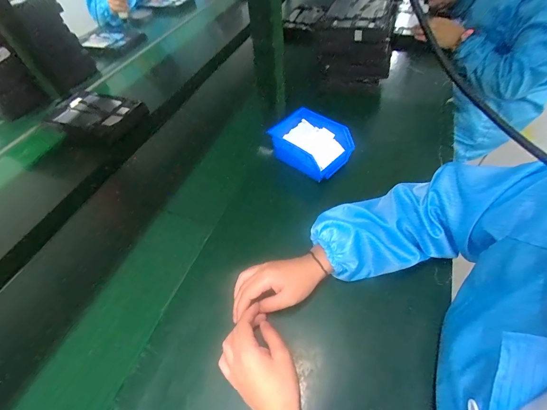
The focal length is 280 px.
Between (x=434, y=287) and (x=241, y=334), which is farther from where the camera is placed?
(x=434, y=287)

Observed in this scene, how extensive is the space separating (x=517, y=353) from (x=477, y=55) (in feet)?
2.779

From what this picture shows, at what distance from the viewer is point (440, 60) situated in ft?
2.641

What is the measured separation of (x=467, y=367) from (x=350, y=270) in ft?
0.549

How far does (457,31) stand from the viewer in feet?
2.559

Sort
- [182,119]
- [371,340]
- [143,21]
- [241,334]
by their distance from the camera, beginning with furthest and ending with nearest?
[143,21] > [182,119] > [371,340] > [241,334]

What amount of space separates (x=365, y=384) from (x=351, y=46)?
2.250 feet

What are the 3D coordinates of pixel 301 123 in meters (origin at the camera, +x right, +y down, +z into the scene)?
(0.058, -0.171, 0.591)

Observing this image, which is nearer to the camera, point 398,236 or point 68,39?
point 398,236

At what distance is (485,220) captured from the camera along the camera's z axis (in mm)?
323

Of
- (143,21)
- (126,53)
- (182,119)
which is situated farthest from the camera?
(143,21)

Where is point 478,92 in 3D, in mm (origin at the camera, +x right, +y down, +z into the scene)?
(562, -308, 773)

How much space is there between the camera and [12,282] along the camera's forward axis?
727mm

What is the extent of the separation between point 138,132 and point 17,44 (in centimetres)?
36.7

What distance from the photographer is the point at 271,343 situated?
1.151ft

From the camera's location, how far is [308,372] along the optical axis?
0.366 m

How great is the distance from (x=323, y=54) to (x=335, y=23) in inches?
3.17

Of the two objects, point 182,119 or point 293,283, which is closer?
point 293,283

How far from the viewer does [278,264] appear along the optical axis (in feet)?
1.333

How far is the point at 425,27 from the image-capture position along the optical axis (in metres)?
0.806

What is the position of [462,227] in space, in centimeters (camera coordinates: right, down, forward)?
(24.1, 2.8, 35.8)

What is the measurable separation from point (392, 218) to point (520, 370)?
0.221 meters

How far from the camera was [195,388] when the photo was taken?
37.4cm
